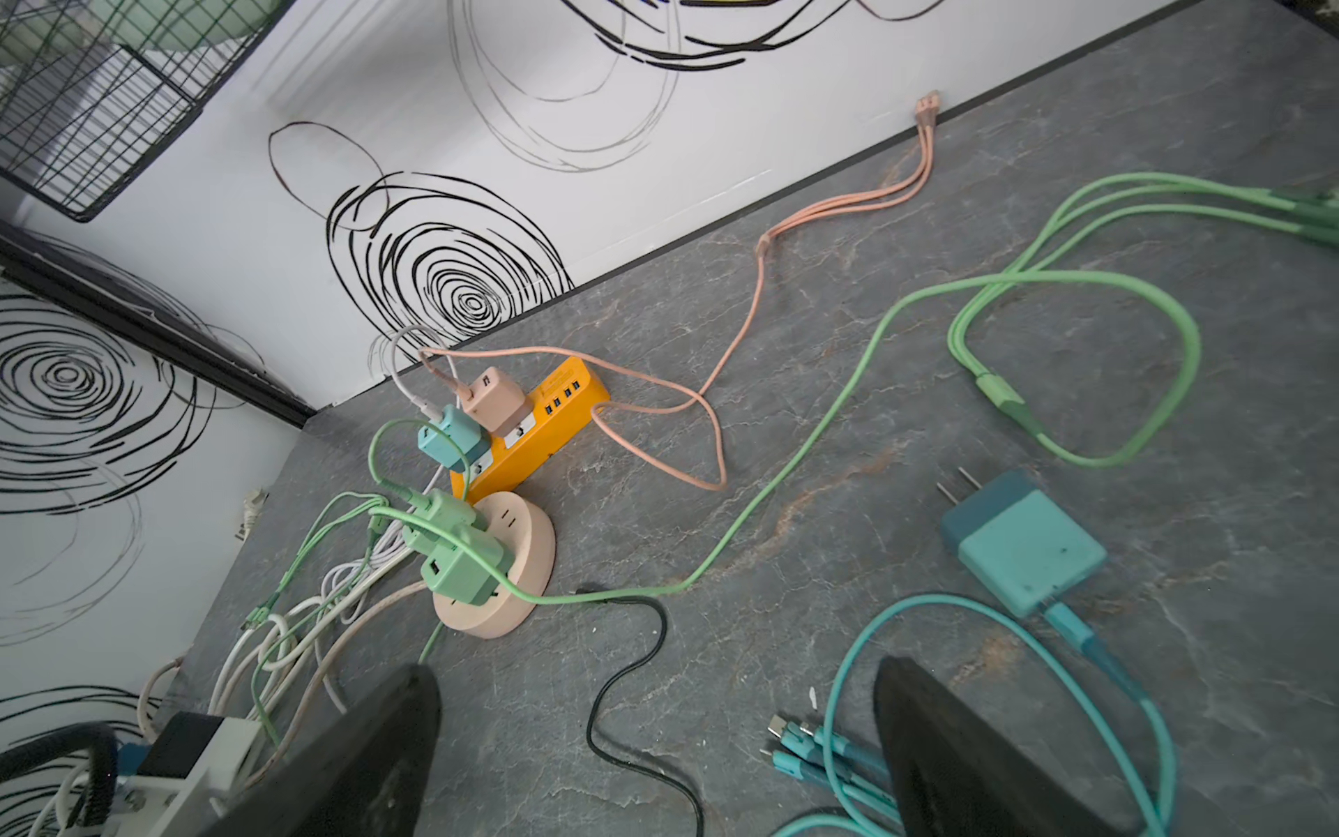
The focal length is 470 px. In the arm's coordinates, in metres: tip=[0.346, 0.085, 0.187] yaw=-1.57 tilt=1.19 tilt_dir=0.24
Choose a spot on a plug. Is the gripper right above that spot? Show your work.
Plug: pixel (1022, 543)
Where the gripper would land: (843, 746)
Error right in the picture ≈ 0.095 m
Error up in the picture ≈ 0.063 m
Picture right, in the arm's axes = (cos(yaw), sin(yaw)) = (cos(-1.57), sin(-1.57)) = (0.001, -1.000)
Picture up, in the arm's axes = (-sin(yaw), cos(yaw)) = (1.000, 0.001)
Move = error right * picture right + error up * picture up = 0.095 * (0.001, -1.000) + 0.063 * (1.000, 0.001) = (0.063, -0.095) m
Goal = tip + move = (0.346, 0.085) + (0.063, -0.095) = (0.409, -0.010) m
Length of the move = sqrt(0.063^2 + (-0.095)^2) = 0.114 m
Lined up (within 0.02 m)? 0.114 >= 0.02, so no
